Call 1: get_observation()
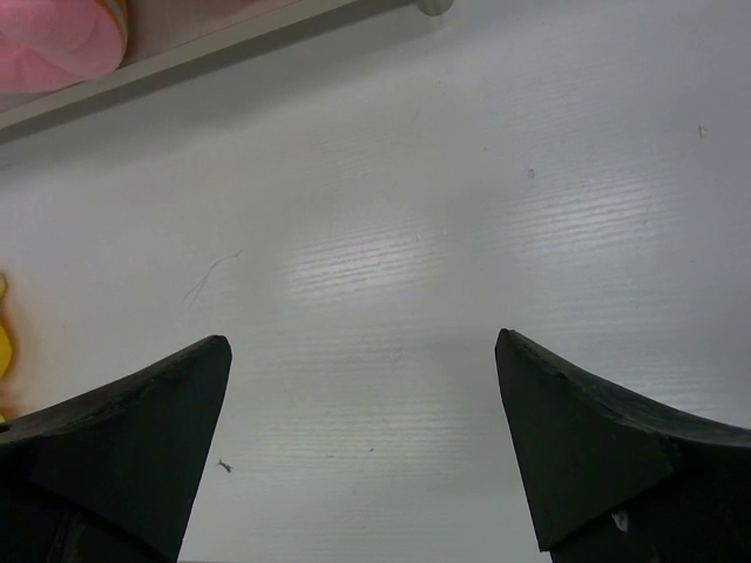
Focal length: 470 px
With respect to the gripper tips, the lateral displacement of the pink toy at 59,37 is 14.9 centimetres left.
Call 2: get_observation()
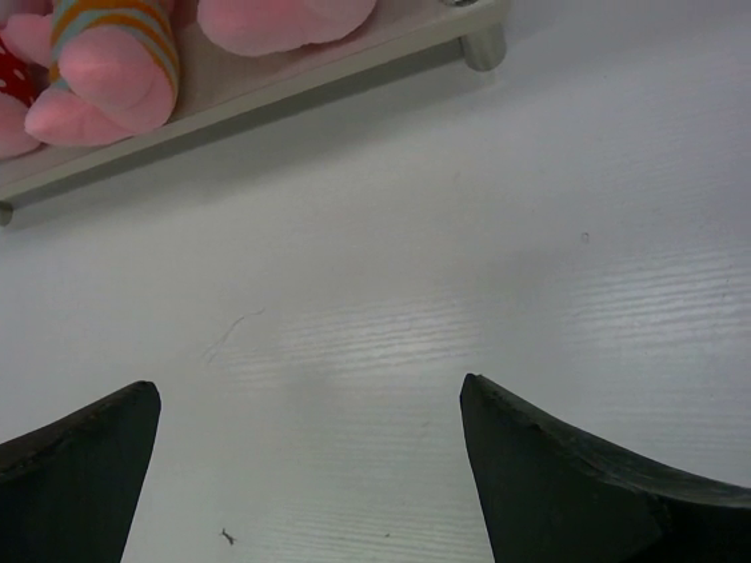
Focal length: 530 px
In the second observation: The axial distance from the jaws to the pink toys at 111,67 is 18.6 centimetres.
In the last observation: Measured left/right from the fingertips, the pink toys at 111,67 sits 10.2 centimetres left.
